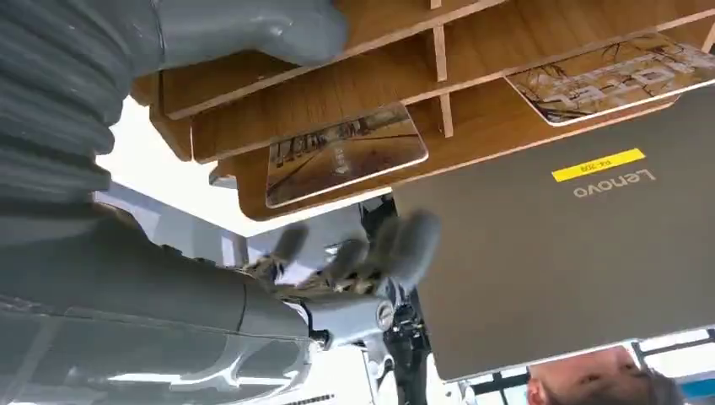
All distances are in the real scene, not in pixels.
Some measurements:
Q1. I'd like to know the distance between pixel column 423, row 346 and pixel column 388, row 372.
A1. ~0.23 metres.

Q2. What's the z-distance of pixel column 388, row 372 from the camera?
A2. ~1.65 metres.

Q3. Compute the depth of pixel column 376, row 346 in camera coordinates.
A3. ~1.66 metres.

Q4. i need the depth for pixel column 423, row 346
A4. ~1.78 metres.

